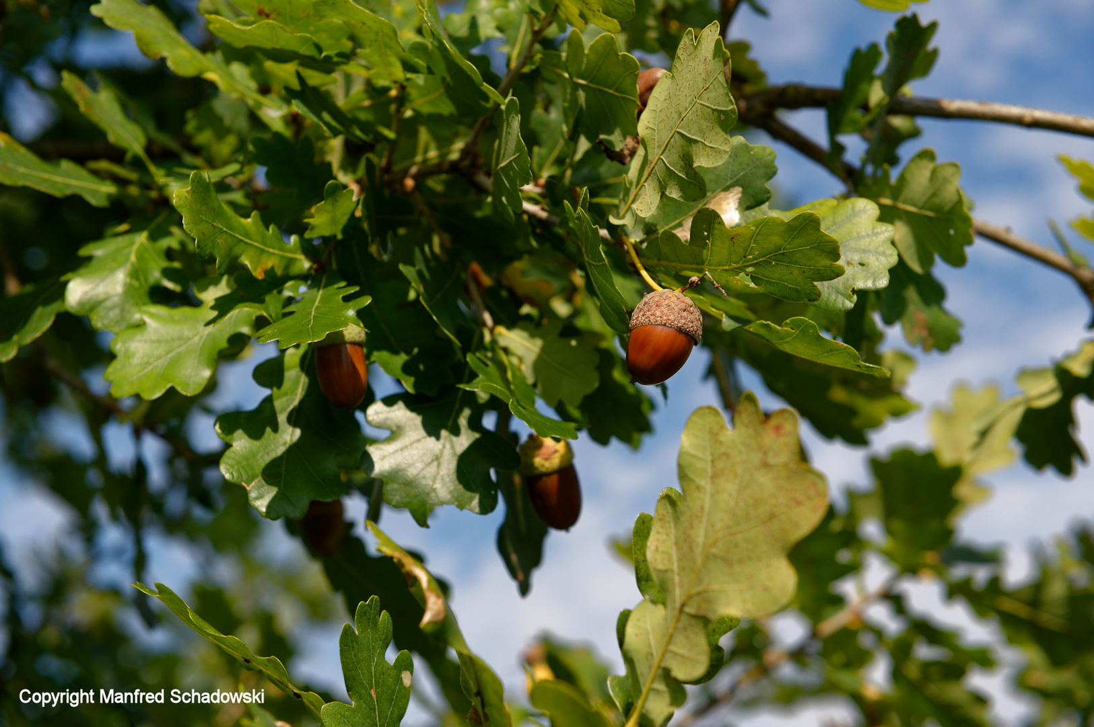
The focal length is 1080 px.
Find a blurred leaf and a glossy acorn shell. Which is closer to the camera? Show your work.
Blurred leaf: pixel (715, 541), depth ≈ 24.2 cm
Glossy acorn shell: pixel (556, 497), depth ≈ 33.8 cm
Comparison: 24.2 < 33.8
Answer: blurred leaf
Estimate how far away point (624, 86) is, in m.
0.293
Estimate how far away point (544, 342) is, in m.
0.337
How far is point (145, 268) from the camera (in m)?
0.342
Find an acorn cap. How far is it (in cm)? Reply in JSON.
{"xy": [668, 313], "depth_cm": 26.9}
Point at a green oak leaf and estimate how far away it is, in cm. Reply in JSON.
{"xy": [753, 254], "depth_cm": 26.7}
